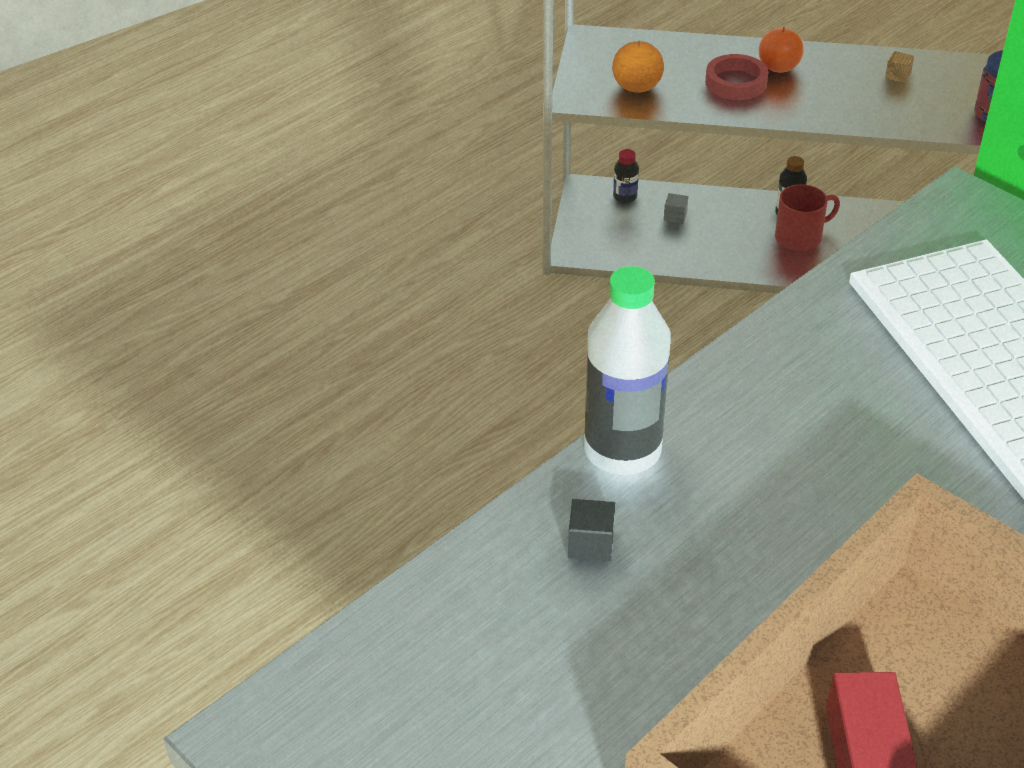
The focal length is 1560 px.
The bottle located at (626,377) is how far from the camera?

1080 millimeters.

Determine whether pixel (801,755) or pixel (178,717) is closer to the camera.

Pixel (801,755).

Is the block located at (591,529) located more distant from the camera compared to pixel (147,52)? Yes or no?

No.

How far away from the viewer does pixel (16,617) sit?

2194 millimeters.

